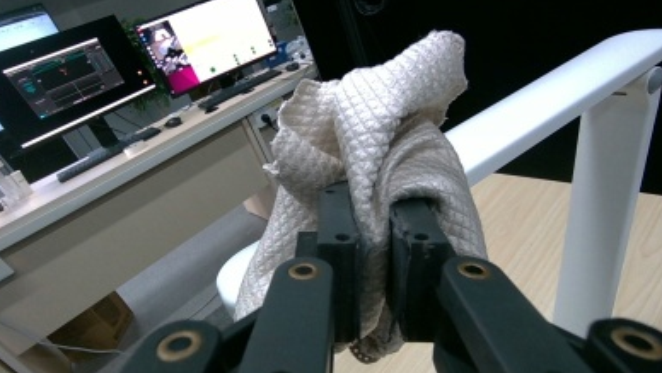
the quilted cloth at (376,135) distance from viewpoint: 3.8 in
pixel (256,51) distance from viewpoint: 77.3 in
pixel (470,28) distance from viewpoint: 47.2 in
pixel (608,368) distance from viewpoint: 2.0 in
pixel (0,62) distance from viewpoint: 55.7 in
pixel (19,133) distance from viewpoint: 58.5 in
